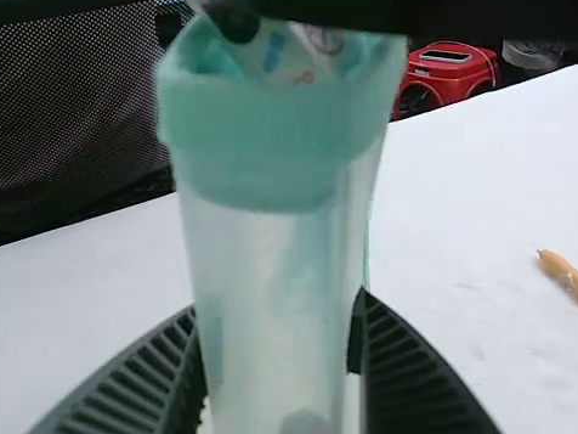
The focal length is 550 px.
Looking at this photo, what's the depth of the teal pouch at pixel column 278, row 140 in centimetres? ~9.2 centimetres
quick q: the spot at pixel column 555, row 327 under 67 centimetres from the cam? yes
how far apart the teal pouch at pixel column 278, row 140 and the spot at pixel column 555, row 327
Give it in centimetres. ~31.4 centimetres
